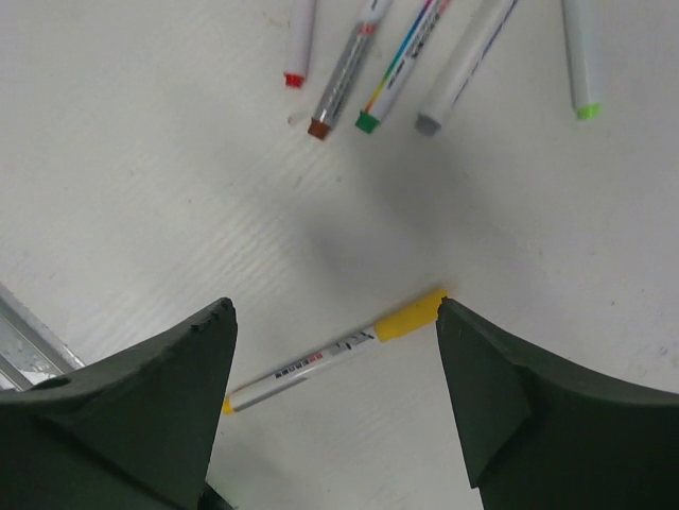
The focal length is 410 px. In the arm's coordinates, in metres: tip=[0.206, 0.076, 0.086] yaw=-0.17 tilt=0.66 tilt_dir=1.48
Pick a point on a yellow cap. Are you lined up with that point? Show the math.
Yellow cap: at (418, 313)
Where the gripper would land if lowered vertically: (346, 262)
Error right in the image ≈ 0.037 m
Error up in the image ≈ -0.025 m
Image right, in the arm's axes = (cos(yaw), sin(yaw)) = (cos(-0.17), sin(-0.17)) = (0.986, -0.169)
Image up, in the arm's axes = (-sin(yaw), cos(yaw)) = (0.169, 0.986)
Move = error right · image right + error up · image up = 0.037 · (0.986, -0.169) + (-0.025) · (0.169, 0.986) = (0.032, -0.031) m
Target = tip + move = (0.206, 0.076) + (0.032, -0.031) = (0.238, 0.045) m
Length of the move = √(0.032² + (-0.031)²) = 0.045 m
Lined up (within 0.02 m)? 0.045 ≥ 0.02, so no
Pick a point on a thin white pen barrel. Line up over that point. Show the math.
Thin white pen barrel: at (486, 21)
Where the gripper would land if lowered vertically: (346, 262)
Error right in the image ≈ 0.060 m
Error up in the image ≈ 0.110 m
Image right, in the arm's axes = (cos(yaw), sin(yaw)) = (cos(-0.17), sin(-0.17)) = (0.986, -0.169)
Image up, in the arm's axes = (-sin(yaw), cos(yaw)) = (0.169, 0.986)
Move = error right · image right + error up · image up = 0.060 · (0.986, -0.169) + 0.110 · (0.169, 0.986) = (0.078, 0.098) m
Target = tip + move = (0.206, 0.076) + (0.078, 0.098) = (0.284, 0.174) m
Length of the move = √(0.078² + 0.098²) = 0.125 m
Lined up to begin with (within 0.02 m)? 0.125 ≥ 0.02, so no
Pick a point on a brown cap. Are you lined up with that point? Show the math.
Brown cap: at (319, 130)
Where the gripper would land if lowered vertically: (346, 262)
Error right in the image ≈ -0.013 m
Error up in the image ≈ 0.065 m
Image right, in the arm's axes = (cos(yaw), sin(yaw)) = (cos(-0.17), sin(-0.17)) = (0.986, -0.169)
Image up, in the arm's axes = (-sin(yaw), cos(yaw)) = (0.169, 0.986)
Move = error right · image right + error up · image up = -0.013 · (0.986, -0.169) + 0.065 · (0.169, 0.986) = (-0.002, 0.066) m
Target = tip + move = (0.206, 0.076) + (-0.002, 0.066) = (0.204, 0.142) m
Length of the move = √((-0.002)² + 0.066²) = 0.066 m
Lined up (within 0.02 m)? 0.066 ≥ 0.02, so no
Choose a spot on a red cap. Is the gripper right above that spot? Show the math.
Red cap: at (293, 80)
Where the gripper would land if lowered vertically: (346, 262)
Error right in the image ≈ -0.025 m
Error up in the image ≈ 0.087 m
Image right, in the arm's axes = (cos(yaw), sin(yaw)) = (cos(-0.17), sin(-0.17)) = (0.986, -0.169)
Image up, in the arm's axes = (-sin(yaw), cos(yaw)) = (0.169, 0.986)
Move = error right · image right + error up · image up = -0.025 · (0.986, -0.169) + 0.087 · (0.169, 0.986) = (-0.010, 0.090) m
Target = tip + move = (0.206, 0.076) + (-0.010, 0.090) = (0.196, 0.166) m
Length of the move = √((-0.010)² + 0.090²) = 0.091 m
Lined up (within 0.02 m)? 0.091 ≥ 0.02, so no
